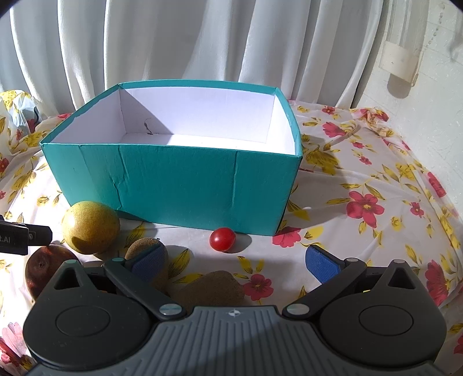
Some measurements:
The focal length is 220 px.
Prompt: For a 10 millimeters opening, is the cherry tomato narrow enough? Return a boolean.
Response: False

Prompt: how far apart the yellow round fruit at x=90, y=227 and the flowered bench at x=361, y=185
Roughly is fine.
Response: ~392 millimeters

Prompt: Which sits further from the lens, the flowered bench or the teal box?
Response: the flowered bench

